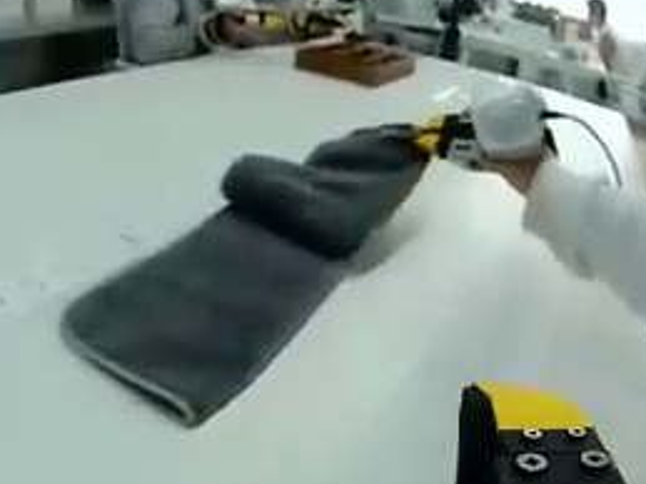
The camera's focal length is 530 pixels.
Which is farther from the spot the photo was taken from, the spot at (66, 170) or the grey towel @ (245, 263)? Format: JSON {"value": "spot at (66, 170)"}
